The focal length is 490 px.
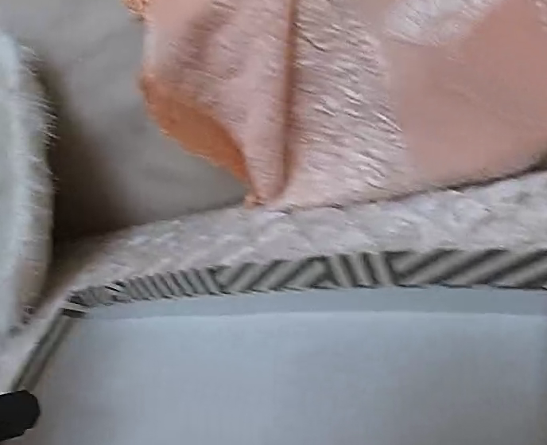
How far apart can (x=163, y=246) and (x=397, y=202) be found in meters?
0.23

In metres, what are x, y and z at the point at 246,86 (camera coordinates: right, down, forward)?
(-0.021, -0.095, 0.333)

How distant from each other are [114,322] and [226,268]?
138 millimetres

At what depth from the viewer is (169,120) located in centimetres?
36.4

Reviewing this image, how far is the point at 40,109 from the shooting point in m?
0.44

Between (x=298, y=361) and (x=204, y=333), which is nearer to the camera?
(x=298, y=361)

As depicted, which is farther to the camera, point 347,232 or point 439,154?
point 347,232

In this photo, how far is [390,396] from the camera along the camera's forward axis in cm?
18.3

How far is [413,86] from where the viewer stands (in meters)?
0.27

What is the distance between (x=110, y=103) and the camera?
463mm

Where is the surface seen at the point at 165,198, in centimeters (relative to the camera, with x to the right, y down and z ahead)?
(-11.2, -2.9, 50.9)

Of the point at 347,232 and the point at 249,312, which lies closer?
the point at 249,312

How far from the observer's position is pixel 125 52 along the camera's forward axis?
42.2 centimetres

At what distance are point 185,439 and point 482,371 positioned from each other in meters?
0.14

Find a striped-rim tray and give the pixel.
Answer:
(327,274)

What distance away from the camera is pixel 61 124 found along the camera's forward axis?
49.5 cm

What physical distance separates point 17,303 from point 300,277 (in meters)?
0.34

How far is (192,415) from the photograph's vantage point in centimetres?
23.0
